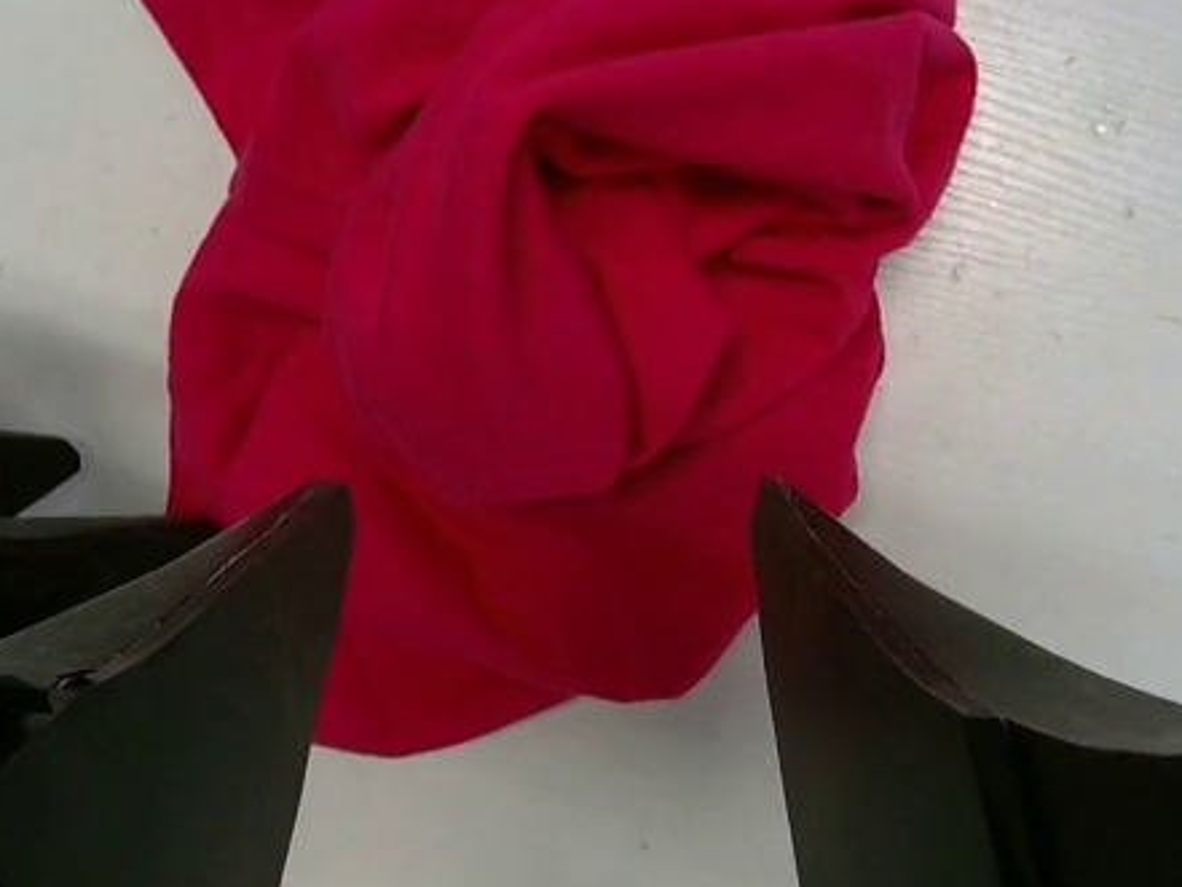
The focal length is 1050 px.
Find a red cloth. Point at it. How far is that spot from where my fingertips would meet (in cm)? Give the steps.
Where the fingertips would meet: pixel (548, 511), depth ≈ 14.9 cm
Red cloth: pixel (588, 121), depth ≈ 18.9 cm
Forward = object depth − fingertip depth = 18.9 − 14.9 = 4.0 cm
Right of the fingertips ≈ 0.5 cm
Down from the fingertips ≈ -6.6 cm
Distance = √(forward² + right² + down²) = √(4.0² + 0.5² + (-6.6)²) = 7.7 cm
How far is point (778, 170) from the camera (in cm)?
21.2
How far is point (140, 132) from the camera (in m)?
0.325
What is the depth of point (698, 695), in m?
0.315
